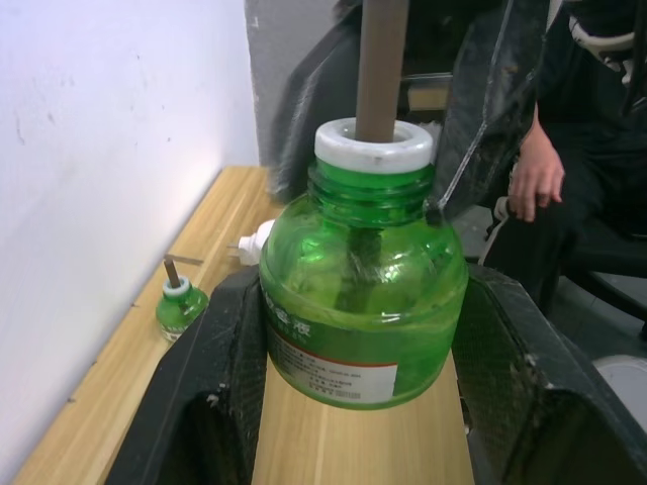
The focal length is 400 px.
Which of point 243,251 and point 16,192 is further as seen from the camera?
point 243,251

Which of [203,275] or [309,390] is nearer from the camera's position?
[309,390]

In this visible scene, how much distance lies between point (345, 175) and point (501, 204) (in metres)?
0.860

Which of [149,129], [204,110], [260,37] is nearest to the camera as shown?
[149,129]

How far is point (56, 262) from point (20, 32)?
0.143m

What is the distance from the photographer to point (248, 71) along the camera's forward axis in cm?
68.7

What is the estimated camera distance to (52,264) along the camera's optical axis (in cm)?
27.1

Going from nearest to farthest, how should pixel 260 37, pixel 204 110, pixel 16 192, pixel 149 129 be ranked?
pixel 16 192 < pixel 149 129 < pixel 204 110 < pixel 260 37

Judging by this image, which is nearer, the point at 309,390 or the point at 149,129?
the point at 309,390

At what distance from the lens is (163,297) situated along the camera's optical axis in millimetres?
312

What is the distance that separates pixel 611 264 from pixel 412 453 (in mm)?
781

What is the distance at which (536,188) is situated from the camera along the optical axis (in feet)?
2.459

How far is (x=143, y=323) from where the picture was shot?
1.137 ft

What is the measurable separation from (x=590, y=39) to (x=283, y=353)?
28.1 centimetres

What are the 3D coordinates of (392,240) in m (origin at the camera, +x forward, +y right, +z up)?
(0.070, 0.013, 0.000)

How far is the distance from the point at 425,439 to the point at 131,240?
29.4 centimetres

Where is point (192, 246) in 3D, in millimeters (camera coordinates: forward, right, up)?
(434, -137, -8)

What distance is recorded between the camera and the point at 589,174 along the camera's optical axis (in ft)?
2.808

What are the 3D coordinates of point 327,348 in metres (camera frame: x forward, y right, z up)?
(0.071, 0.002, -0.019)

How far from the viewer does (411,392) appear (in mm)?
78

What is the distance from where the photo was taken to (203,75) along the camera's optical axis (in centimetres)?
50.0

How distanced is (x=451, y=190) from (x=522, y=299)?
0.024 meters

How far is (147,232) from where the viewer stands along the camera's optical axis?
1.282 ft
